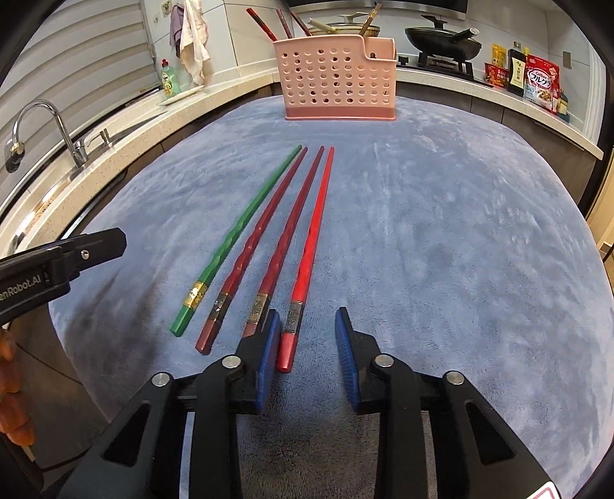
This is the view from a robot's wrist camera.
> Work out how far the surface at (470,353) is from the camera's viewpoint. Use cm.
Around 10.2 cm.
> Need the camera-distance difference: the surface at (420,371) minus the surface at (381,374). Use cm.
Around 3.1 cm.
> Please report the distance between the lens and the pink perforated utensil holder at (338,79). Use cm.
Around 28.1 cm.
